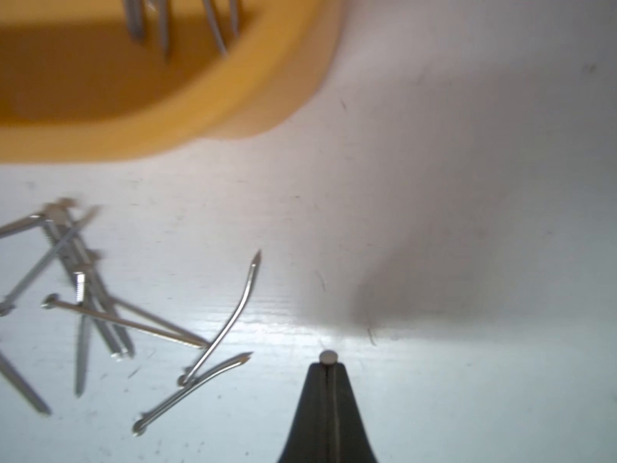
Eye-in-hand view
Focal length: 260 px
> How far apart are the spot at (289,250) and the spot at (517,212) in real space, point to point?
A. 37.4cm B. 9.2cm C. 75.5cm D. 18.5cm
B
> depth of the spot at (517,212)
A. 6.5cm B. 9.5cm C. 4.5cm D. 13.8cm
B
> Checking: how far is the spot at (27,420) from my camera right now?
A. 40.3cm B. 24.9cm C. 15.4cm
C
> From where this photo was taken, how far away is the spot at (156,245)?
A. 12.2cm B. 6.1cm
A
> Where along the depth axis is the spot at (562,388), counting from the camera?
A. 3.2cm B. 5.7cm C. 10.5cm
C
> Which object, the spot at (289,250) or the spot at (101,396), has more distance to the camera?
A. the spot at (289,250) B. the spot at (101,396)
B
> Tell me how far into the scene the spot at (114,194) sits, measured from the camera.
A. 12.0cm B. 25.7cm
A
